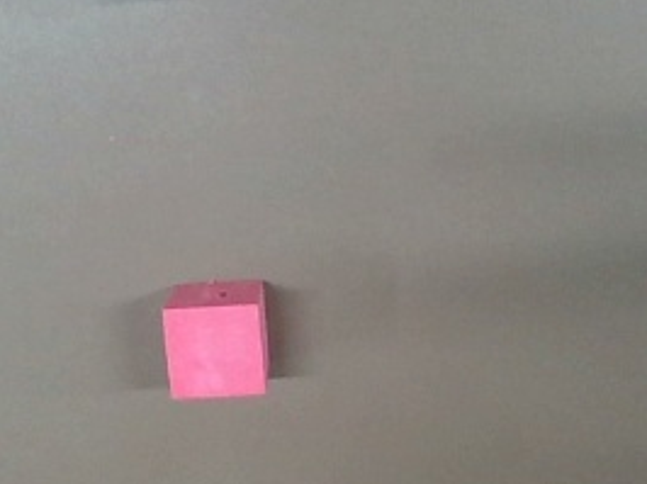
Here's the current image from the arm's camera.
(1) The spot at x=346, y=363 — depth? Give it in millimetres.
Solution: 648
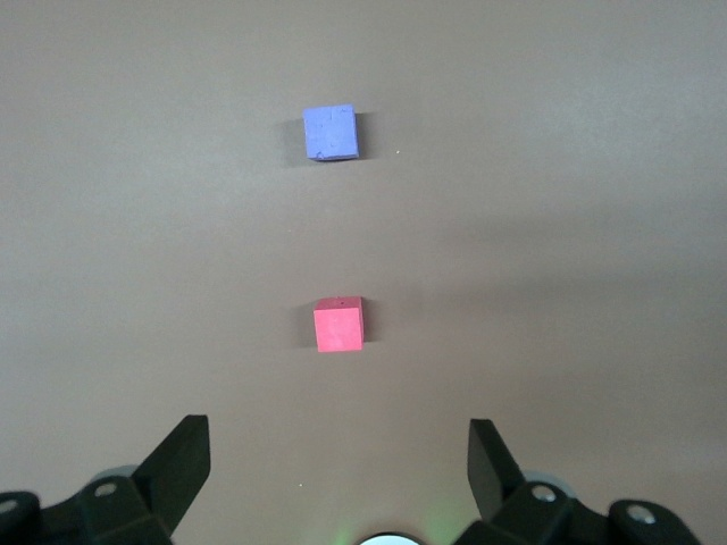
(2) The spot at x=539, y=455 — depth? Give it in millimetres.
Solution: 679
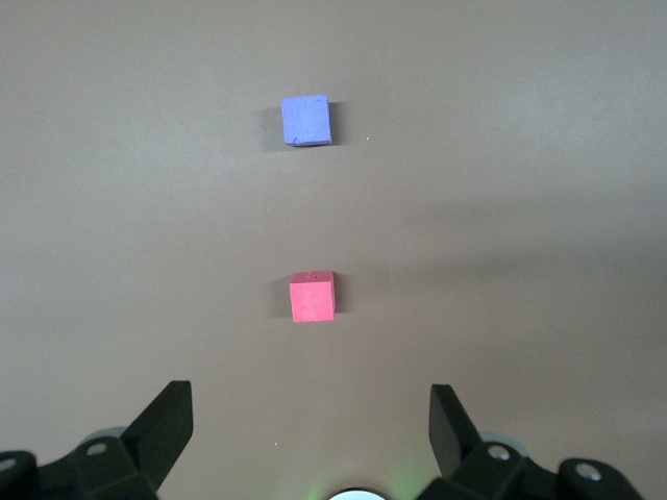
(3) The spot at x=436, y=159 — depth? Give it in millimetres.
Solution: 596
